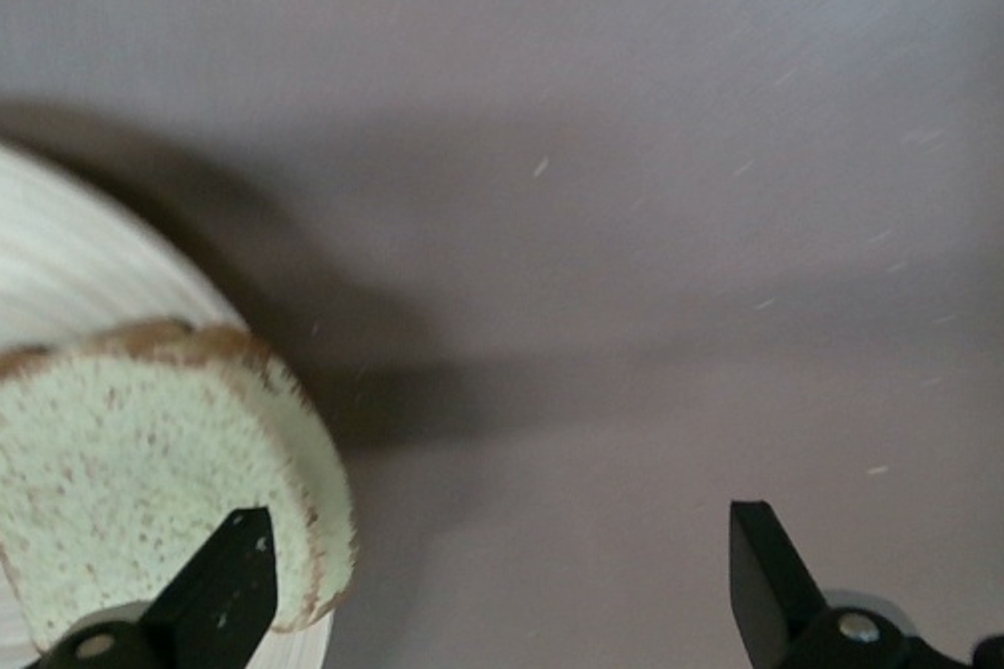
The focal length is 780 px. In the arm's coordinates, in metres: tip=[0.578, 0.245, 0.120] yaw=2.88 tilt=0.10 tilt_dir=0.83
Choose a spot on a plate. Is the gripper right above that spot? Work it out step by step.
Plate: at (22, 258)
Going straight down, the gripper lands at: (535, 330)
Error right in the image ≈ -0.170 m
Error up in the image ≈ 0.034 m
Image right, in the arm's axes = (cos(yaw), sin(yaw)) = (cos(2.88), sin(2.88)) = (-0.966, 0.259)
Image up, in the arm's axes = (-sin(yaw), cos(yaw)) = (-0.259, -0.966)
Move = error right * image right + error up * image up = -0.170 * (-0.966, 0.259) + 0.034 * (-0.259, -0.966) = (0.155, -0.077) m
New position = tip + move = (0.578, 0.245) + (0.155, -0.077) = (0.733, 0.168) m
Distance to move = sqrt(0.155^2 + (-0.077)^2) = 0.173 m
Lined up (within 0.02 m)? 0.173 >= 0.02, so no
